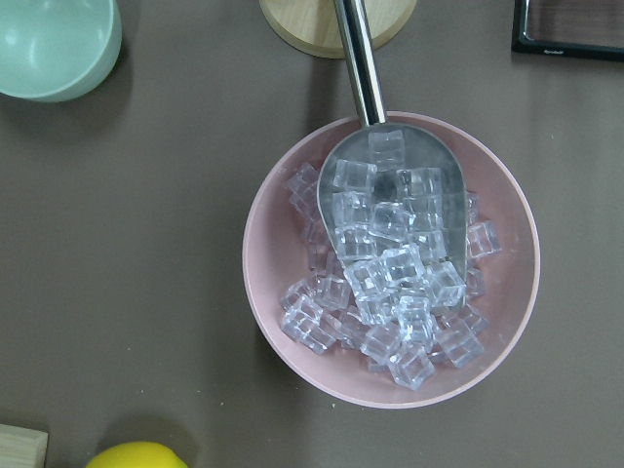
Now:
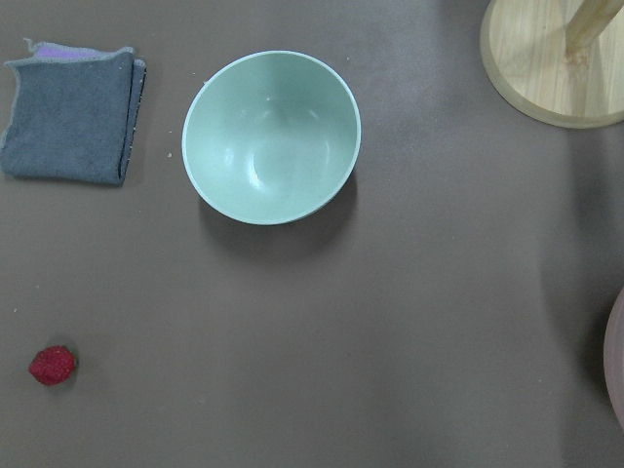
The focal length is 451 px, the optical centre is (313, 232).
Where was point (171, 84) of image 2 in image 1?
out of view
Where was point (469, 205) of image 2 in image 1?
[222, 111]
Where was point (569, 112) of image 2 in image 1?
[312, 40]
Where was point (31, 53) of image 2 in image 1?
out of view
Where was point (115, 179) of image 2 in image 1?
out of view
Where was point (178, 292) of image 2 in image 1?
out of view
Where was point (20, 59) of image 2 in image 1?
out of view
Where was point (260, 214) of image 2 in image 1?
[30, 94]
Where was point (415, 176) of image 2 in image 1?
[183, 81]
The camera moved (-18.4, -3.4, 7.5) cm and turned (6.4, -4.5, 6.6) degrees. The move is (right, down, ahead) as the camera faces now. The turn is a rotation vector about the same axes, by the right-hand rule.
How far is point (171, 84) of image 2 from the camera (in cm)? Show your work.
In image 1: out of view, so can't triangulate
Depth ≈ 41.5 cm
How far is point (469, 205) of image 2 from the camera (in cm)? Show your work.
In image 1: (222, 111)
Lens distortion: small
Corrected for the turn = (222, 111) rotated by (-6.4, 4.5, -6.6) degrees = (250, 174)
Shift in x = 250 - 469 = -219 px
Pixels from centre = 250 - 313 = -63 px
Depth = (focal length * move right - pixels from centre * move ahead) / shift = (451 * (-18.4) - (-63) * 7.5) / (-219) = (-8298.4 - (-472.5)) / (-219) = -7825.9 / (-219) = 35.7 cm
